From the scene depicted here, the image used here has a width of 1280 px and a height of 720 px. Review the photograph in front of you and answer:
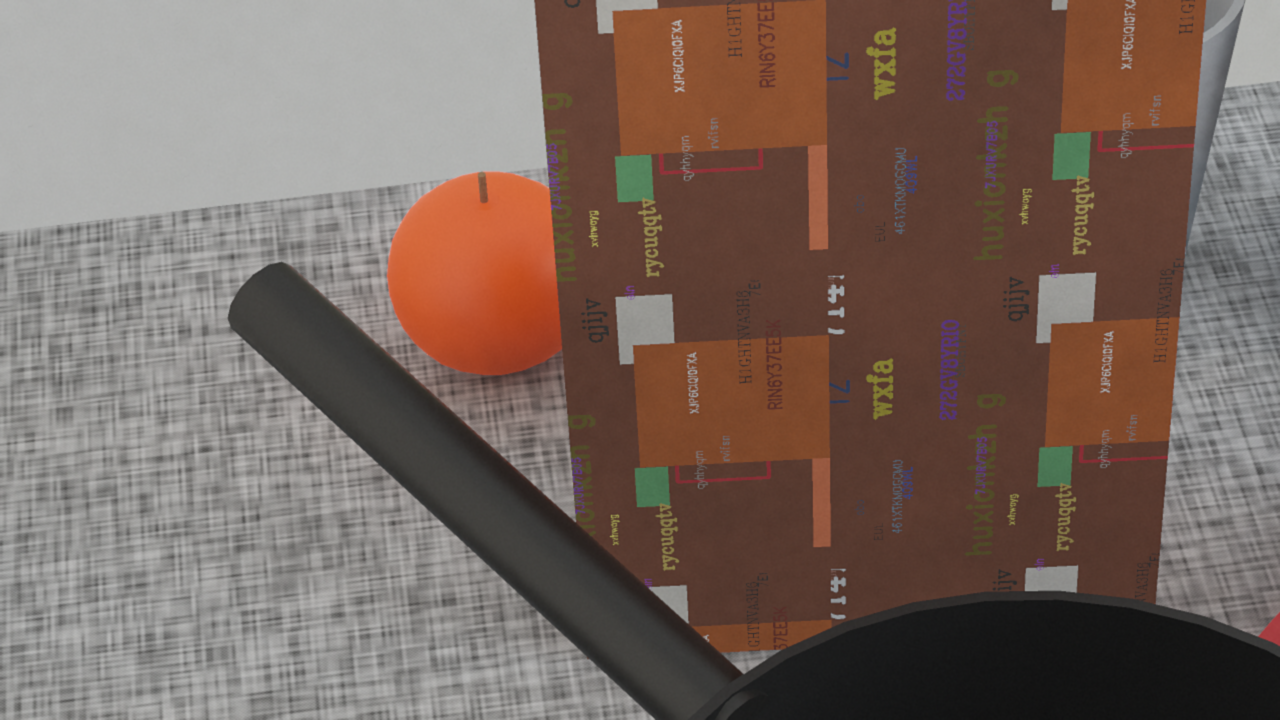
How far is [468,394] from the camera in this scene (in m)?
1.051

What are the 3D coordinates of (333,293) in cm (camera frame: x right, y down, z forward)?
(-9.6, -2.1, 108.8)

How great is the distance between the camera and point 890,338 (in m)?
0.890

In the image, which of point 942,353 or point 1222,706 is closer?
point 1222,706

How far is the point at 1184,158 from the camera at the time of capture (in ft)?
2.795

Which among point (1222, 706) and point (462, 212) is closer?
point (1222, 706)

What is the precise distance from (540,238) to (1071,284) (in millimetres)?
200

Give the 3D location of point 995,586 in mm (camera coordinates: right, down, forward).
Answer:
(97, 62, 954)

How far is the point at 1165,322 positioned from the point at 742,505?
12.4 centimetres

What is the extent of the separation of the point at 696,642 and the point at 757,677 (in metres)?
0.018

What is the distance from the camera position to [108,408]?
1.054 meters

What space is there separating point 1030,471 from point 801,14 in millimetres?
166

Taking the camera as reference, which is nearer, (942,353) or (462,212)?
(942,353)

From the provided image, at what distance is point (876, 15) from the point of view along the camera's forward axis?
32.26 inches

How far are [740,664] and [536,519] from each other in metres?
0.150

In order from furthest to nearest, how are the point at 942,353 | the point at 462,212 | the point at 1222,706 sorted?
the point at 462,212 > the point at 942,353 > the point at 1222,706

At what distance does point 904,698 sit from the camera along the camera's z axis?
84.1cm

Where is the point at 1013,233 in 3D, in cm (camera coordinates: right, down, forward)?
(9.3, -3.1, 86.7)

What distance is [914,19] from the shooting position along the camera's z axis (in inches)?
32.31

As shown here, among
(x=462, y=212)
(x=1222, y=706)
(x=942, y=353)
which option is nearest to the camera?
(x=1222, y=706)

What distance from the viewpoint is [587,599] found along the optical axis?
2.700 ft

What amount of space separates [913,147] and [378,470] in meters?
0.247

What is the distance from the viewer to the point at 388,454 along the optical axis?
852 millimetres
